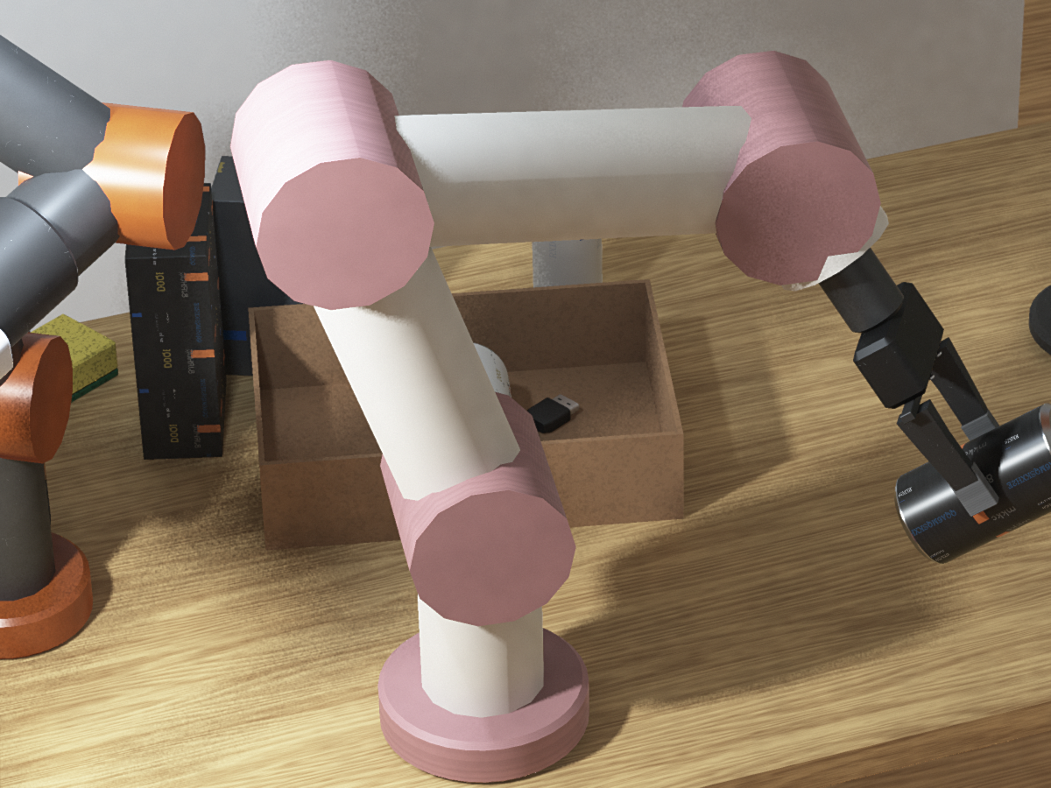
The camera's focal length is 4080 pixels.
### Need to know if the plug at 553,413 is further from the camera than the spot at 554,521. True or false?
true

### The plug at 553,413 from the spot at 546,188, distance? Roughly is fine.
0.5 m

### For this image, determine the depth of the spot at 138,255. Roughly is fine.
2.9 m

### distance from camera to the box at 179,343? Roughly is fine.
2.9 m

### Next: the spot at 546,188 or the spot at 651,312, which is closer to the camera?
the spot at 546,188

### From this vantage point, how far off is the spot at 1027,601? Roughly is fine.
2.8 m

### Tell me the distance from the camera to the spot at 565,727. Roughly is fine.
2.7 m

